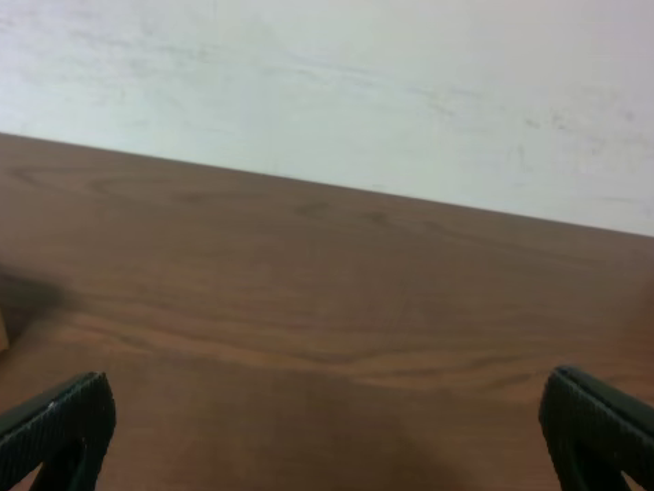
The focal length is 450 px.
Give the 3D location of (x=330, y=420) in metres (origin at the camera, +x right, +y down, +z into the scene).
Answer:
(0.002, 0.114, 0.293)

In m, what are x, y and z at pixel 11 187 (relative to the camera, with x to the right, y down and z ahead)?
(-0.338, -0.062, 0.471)

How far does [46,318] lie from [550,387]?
34.5 cm

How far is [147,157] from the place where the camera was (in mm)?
594

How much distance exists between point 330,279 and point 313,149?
232mm

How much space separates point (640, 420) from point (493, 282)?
1.403 ft

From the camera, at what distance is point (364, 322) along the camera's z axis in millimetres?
384

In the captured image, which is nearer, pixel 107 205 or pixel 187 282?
pixel 187 282

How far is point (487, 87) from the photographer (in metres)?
0.548

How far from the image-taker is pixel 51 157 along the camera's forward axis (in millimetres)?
547

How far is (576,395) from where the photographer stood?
0.273 feet

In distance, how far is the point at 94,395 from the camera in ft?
0.290

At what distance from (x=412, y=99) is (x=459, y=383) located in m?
0.360

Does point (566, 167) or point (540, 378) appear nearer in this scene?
point (540, 378)

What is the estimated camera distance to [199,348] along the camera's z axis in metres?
0.326

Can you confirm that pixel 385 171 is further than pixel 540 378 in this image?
Yes

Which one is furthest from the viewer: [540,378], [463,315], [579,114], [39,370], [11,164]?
[579,114]

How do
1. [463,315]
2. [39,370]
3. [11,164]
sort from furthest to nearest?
1. [11,164]
2. [463,315]
3. [39,370]

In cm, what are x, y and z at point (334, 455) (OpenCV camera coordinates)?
(0.5, 12.8, 27.2)

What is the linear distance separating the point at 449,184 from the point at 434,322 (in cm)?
27.3

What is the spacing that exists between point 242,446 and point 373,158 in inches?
16.63

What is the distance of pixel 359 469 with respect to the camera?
267 millimetres

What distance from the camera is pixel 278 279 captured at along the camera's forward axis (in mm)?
414
